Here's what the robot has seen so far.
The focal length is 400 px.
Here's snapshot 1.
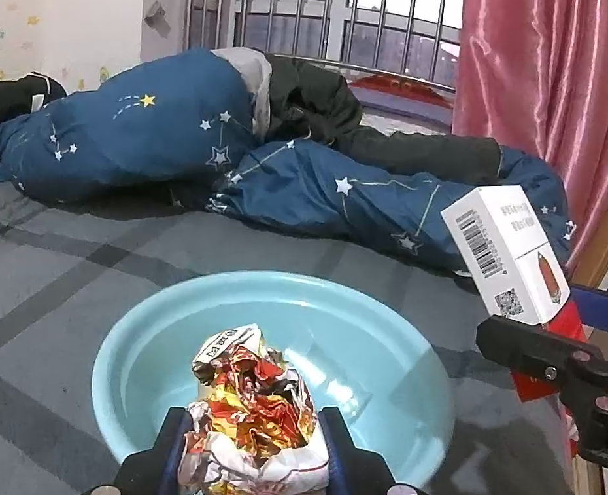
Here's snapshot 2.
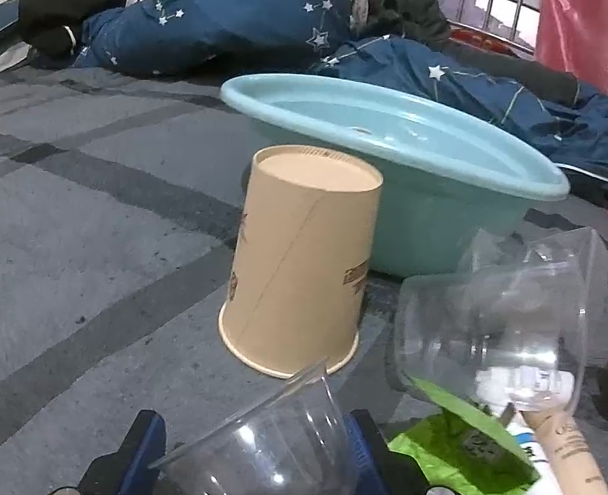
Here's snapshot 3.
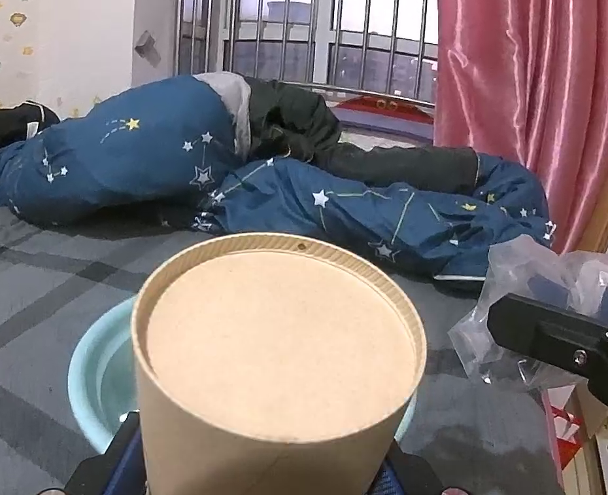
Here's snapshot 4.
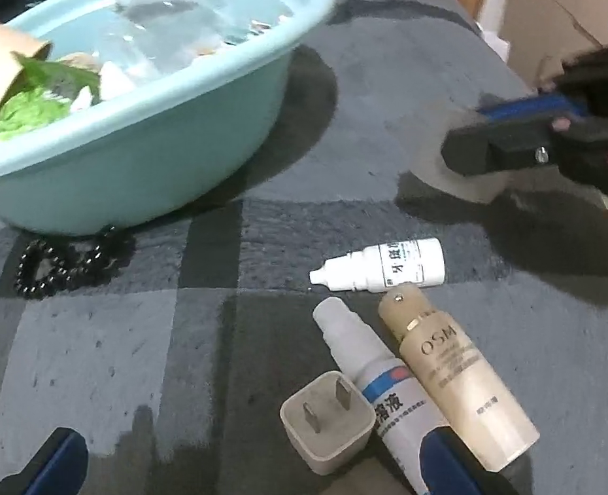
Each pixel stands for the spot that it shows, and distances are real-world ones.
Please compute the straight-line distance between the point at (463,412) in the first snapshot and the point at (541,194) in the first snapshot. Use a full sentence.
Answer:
The point at (541,194) in the first snapshot lies at a distance from the point at (463,412) in the first snapshot of about 525 mm.
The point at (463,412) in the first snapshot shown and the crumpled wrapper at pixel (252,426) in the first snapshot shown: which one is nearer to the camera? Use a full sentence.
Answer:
Of the point at (463,412) in the first snapshot shown and the crumpled wrapper at pixel (252,426) in the first snapshot shown, nearest the camera position is the crumpled wrapper at pixel (252,426) in the first snapshot shown.
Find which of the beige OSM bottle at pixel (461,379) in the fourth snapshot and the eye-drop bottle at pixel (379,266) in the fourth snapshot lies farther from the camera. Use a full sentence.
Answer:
Comparing the eye-drop bottle at pixel (379,266) in the fourth snapshot and the beige OSM bottle at pixel (461,379) in the fourth snapshot, the more distant object is the eye-drop bottle.
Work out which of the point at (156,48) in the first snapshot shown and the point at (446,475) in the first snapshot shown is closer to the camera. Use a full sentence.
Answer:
Comparing the point at (156,48) in the first snapshot shown and the point at (446,475) in the first snapshot shown, the smaller distance from the camera belongs to the point at (446,475) in the first snapshot shown.
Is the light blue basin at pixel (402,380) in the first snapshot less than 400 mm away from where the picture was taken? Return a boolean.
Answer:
true
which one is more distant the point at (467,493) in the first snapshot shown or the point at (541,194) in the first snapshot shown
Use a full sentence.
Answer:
Looking at the point at (467,493) in the first snapshot shown and the point at (541,194) in the first snapshot shown, the one further back is the point at (541,194) in the first snapshot shown.
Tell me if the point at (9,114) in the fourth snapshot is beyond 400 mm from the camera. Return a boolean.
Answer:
false
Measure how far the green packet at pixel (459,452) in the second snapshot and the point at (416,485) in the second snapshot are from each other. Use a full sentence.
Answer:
The distance from the green packet at pixel (459,452) in the second snapshot to the point at (416,485) in the second snapshot is 60 mm.
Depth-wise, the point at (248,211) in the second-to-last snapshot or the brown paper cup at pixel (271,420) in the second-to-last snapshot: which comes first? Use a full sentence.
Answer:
For the point at (248,211) in the second-to-last snapshot versus the brown paper cup at pixel (271,420) in the second-to-last snapshot, closer to the camera is the brown paper cup at pixel (271,420) in the second-to-last snapshot.
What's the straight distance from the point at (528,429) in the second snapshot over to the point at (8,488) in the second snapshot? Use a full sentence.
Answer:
The 3D distance between the point at (528,429) in the second snapshot and the point at (8,488) in the second snapshot comes to 220 mm.
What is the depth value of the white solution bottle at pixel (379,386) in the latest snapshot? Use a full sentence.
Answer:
The white solution bottle at pixel (379,386) in the latest snapshot appears at a camera distance of 136 mm.
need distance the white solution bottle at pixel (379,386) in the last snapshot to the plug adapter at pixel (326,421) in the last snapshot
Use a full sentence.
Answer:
The real-world distance between the white solution bottle at pixel (379,386) in the last snapshot and the plug adapter at pixel (326,421) in the last snapshot is approximately 24 mm.
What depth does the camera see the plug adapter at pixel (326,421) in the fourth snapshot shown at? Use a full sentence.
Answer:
From the lens, the plug adapter at pixel (326,421) in the fourth snapshot shown is about 125 mm away.
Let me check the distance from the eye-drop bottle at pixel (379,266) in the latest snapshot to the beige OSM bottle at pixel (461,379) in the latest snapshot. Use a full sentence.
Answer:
Going straight from the eye-drop bottle at pixel (379,266) in the latest snapshot to the beige OSM bottle at pixel (461,379) in the latest snapshot covers 60 mm.
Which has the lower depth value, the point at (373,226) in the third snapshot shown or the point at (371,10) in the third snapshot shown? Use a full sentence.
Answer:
Out of the point at (373,226) in the third snapshot shown and the point at (371,10) in the third snapshot shown, closest to the camera is the point at (373,226) in the third snapshot shown.
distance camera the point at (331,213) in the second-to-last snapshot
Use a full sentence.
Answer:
The depth of the point at (331,213) in the second-to-last snapshot is 661 mm.
